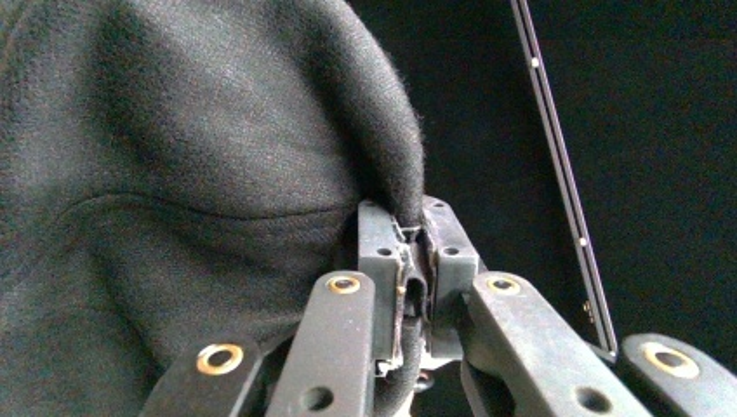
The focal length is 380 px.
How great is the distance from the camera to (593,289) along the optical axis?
41.09 inches

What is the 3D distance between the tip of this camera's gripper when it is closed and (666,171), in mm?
1151

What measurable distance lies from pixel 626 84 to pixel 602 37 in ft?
0.467

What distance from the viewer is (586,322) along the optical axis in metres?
1.062

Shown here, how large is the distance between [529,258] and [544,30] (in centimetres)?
64.8

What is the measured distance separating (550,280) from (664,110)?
0.534 metres

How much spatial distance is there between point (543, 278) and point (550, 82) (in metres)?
0.561

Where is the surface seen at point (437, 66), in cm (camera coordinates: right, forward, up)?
(21.2, 117.0, 44.1)

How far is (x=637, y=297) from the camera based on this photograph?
3.311 feet

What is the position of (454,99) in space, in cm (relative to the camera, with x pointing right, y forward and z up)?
(26.3, 115.7, 33.5)

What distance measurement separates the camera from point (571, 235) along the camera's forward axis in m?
1.064

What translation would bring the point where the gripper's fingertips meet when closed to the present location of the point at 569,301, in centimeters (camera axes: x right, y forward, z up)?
(56.3, 95.8, -25.7)

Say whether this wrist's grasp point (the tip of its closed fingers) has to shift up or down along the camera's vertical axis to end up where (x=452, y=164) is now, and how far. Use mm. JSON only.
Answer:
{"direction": "up", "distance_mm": 146}

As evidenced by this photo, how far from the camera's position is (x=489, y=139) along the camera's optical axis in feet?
3.696

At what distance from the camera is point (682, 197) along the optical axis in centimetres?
96.0

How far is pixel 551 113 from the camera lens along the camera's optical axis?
1.054 meters

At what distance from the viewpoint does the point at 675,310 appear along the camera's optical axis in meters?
0.980

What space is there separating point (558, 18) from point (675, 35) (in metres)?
0.278

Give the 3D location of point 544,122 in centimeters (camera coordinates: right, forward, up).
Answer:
(49.7, 106.0, 24.4)

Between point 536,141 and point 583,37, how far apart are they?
299 millimetres

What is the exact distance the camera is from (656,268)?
0.990 meters
